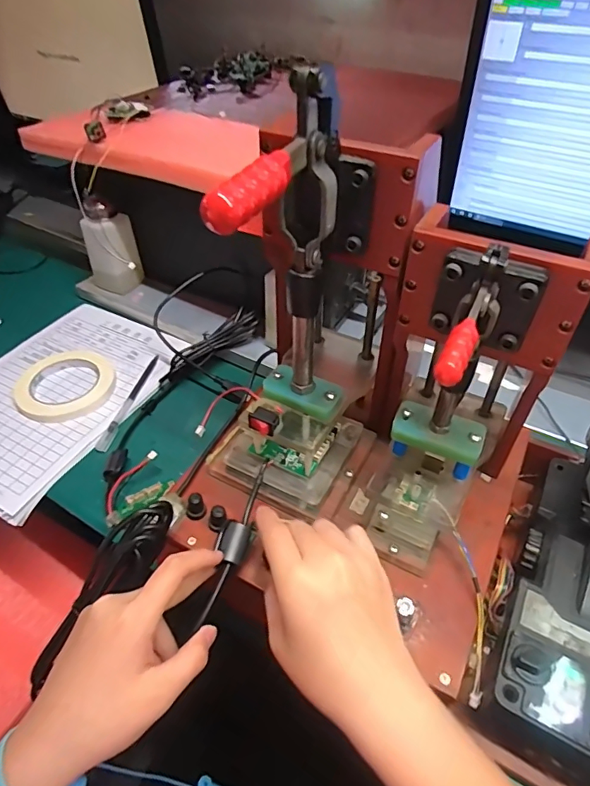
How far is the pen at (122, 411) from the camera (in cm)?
58.3
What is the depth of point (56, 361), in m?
0.582
